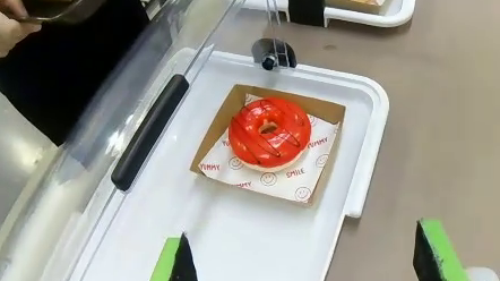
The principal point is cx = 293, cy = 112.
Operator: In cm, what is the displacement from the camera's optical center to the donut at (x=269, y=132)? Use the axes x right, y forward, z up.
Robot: -2.7, 46.4, -2.2
